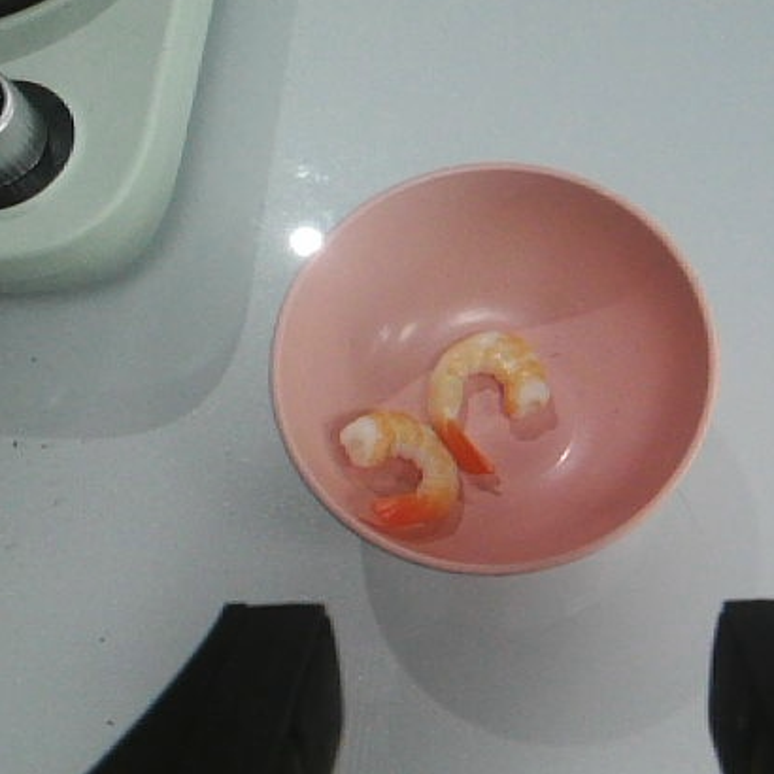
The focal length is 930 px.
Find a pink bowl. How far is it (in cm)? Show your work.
Location: (486, 246)
Edges: (341, 520), (644, 217)
Span in pixels = √((644 - 341)² + (520 - 217)²) = 429 px
Actual span ≈ 13.6 cm
Distance = focal length × actual span / span in pixels = 930 × 13.6 / 429 = 29.5 cm
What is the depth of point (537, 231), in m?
0.319
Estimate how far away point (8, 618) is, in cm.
32.0
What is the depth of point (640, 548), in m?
0.325
